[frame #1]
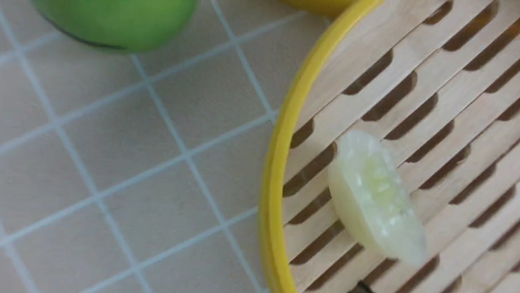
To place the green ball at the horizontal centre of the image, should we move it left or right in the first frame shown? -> right
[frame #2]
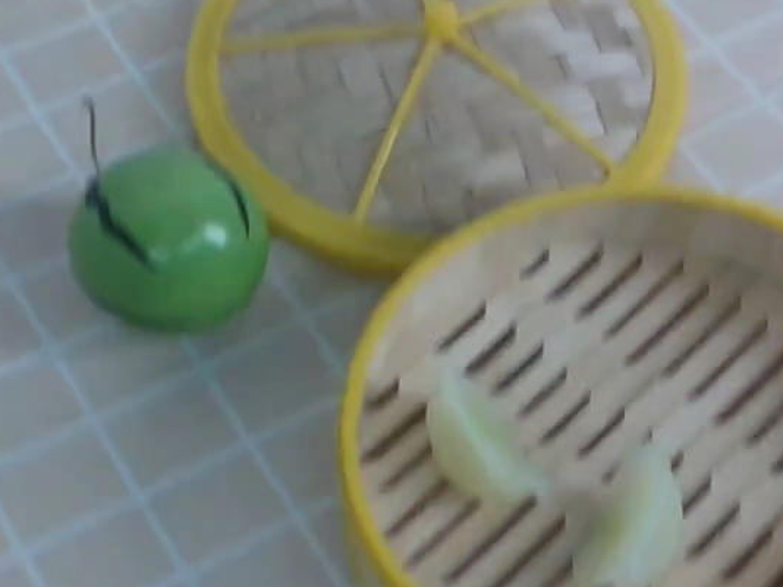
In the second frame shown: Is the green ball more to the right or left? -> left
